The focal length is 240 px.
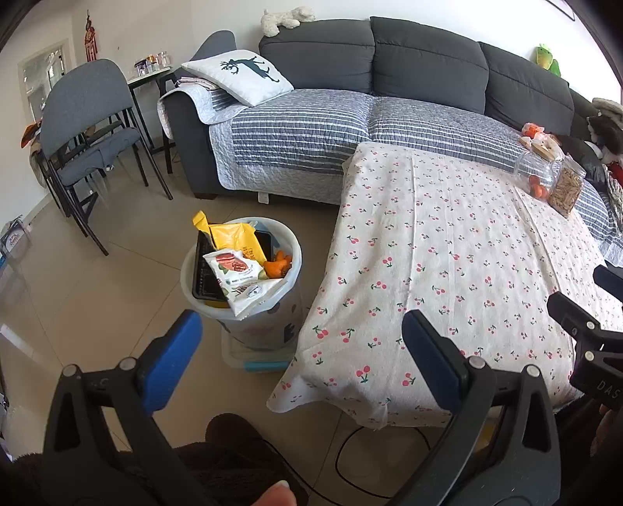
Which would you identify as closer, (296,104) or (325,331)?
(325,331)

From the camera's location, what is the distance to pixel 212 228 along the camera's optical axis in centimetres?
31.3

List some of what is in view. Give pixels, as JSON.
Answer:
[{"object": "grey chair", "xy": [88, 113]}]

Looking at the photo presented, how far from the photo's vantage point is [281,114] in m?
0.670

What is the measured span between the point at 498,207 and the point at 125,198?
1737 millimetres

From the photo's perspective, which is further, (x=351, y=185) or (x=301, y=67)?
(x=301, y=67)

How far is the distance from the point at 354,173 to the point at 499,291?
0.361 metres

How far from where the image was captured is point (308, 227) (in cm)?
85.4

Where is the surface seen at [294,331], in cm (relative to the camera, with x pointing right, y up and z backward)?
(-1.3, -15.7, -42.0)

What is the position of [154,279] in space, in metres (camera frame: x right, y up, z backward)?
(-0.513, -0.120, -0.720)

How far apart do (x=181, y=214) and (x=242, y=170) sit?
39.5 cm

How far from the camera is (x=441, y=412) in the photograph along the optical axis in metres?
0.164

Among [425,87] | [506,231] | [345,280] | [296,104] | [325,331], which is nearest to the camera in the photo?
[325,331]

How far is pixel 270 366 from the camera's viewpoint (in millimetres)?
404

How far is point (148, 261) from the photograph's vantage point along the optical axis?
784 millimetres

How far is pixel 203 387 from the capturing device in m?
0.472

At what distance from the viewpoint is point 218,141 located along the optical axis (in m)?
0.758

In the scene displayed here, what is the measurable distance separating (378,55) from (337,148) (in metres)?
0.677
